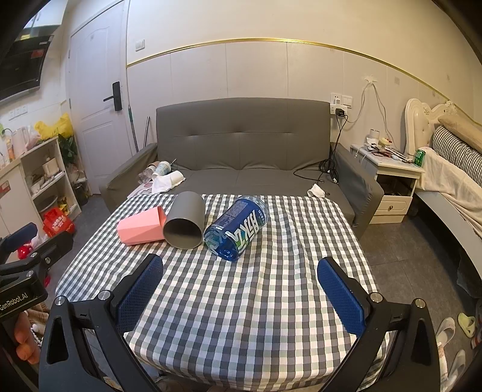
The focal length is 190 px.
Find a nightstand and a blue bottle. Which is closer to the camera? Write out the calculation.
Nightstand: pixel (397, 184), depth ≈ 97.5 cm
Blue bottle: pixel (233, 230), depth ≈ 26.6 cm
Comparison: 26.6 < 97.5
Closer: blue bottle
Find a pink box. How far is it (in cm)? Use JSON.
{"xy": [141, 228], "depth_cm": 29.9}
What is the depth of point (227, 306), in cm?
22.1
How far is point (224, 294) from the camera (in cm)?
23.9
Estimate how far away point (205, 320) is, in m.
0.203
